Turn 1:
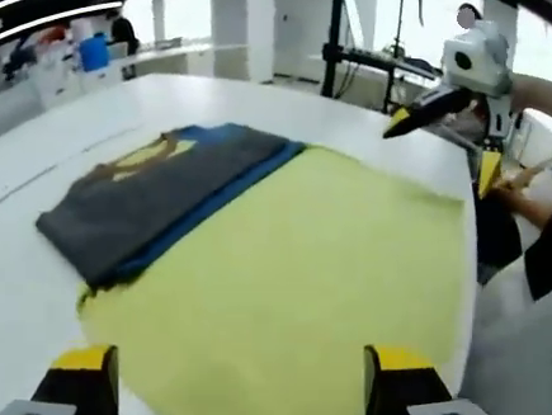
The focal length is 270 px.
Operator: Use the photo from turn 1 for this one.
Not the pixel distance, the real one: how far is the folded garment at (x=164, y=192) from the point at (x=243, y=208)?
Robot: ~0.086 m.
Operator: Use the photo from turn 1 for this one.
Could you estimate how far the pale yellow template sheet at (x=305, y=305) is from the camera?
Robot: ~0.191 m.
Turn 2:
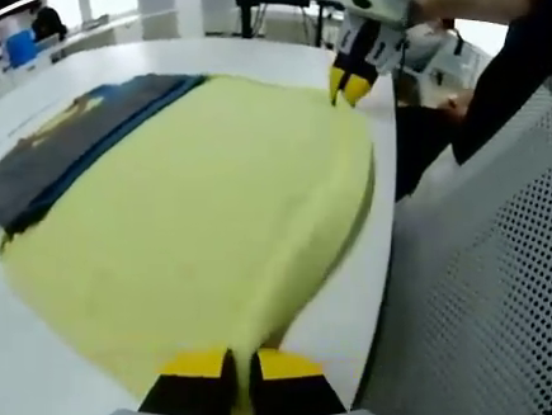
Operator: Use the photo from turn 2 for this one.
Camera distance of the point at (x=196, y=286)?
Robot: ~0.140 m.
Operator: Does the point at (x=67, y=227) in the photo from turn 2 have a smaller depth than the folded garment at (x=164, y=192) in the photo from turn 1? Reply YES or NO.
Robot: YES.
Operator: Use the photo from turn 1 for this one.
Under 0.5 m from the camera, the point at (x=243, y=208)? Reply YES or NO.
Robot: YES.
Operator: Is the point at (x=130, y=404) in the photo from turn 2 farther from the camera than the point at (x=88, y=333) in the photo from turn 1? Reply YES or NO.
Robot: NO.
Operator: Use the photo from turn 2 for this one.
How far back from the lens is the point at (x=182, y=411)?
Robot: ~0.058 m.
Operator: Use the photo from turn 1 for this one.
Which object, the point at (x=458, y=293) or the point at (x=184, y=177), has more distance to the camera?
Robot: The point at (x=184, y=177).
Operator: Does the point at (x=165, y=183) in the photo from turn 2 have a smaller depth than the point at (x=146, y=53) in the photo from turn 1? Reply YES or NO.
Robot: YES.
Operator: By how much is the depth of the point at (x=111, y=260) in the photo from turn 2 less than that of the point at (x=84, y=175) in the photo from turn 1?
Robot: 0.162 m.
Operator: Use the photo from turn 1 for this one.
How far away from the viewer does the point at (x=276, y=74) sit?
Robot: ~4.538 m.
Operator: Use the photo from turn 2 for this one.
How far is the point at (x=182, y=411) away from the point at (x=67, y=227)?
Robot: ~0.172 m.
